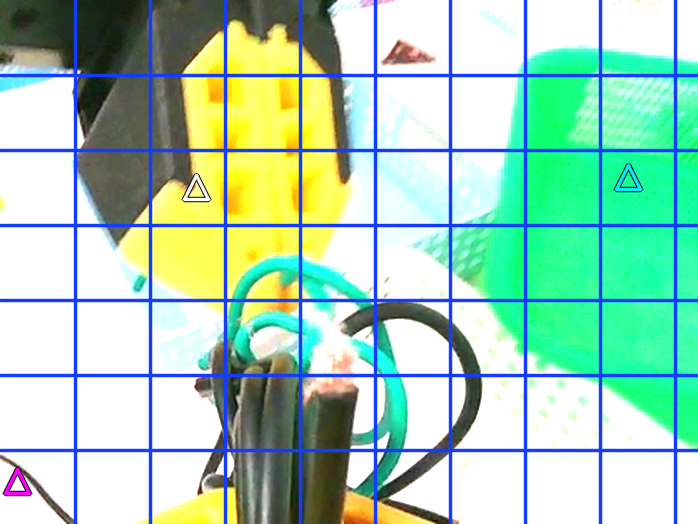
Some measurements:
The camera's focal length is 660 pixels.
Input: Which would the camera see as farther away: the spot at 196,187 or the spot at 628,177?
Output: The spot at 628,177 is further.
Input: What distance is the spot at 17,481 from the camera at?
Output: Maybe 38.8 cm.
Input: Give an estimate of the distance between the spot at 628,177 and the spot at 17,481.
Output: roughly 57.7 cm
